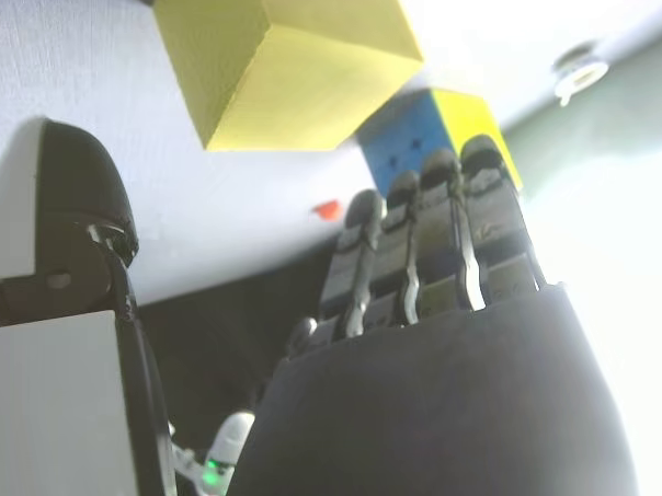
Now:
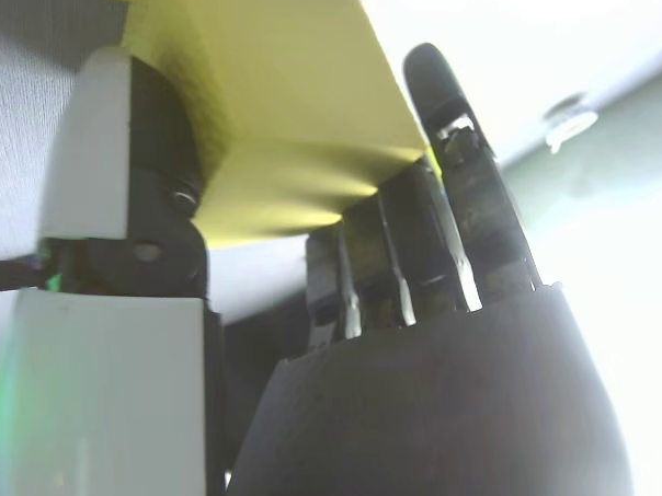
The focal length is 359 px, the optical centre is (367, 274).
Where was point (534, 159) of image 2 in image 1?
[544, 113]
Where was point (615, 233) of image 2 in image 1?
[623, 190]
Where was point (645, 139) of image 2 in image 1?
[657, 93]
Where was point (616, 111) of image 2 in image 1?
[630, 64]
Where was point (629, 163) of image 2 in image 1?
[641, 118]
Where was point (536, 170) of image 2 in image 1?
[548, 125]
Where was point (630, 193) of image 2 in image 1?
[640, 149]
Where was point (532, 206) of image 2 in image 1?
[542, 162]
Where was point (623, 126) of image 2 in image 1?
[636, 79]
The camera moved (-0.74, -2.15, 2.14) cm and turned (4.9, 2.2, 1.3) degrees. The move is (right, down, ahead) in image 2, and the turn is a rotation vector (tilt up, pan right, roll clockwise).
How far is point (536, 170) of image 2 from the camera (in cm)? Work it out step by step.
Same point in image 1: (548, 125)
Lens distortion: small
Without the rotation = (548, 125) rotated by (-4.9, -2.2, -1.3) degrees = (523, 158)
Disparity in x = 523 - 536 = -13 px
Pixels from centre = 523 - 367 = 156 px
Depth = (focal length * move right - pixels from centre * move ahead) / disparity = (359 * (-0.74) - 156 * 2.14) / (-13) = (-265.66 - 333.84) / (-13) = -599.5 / (-13) = 46.1 cm
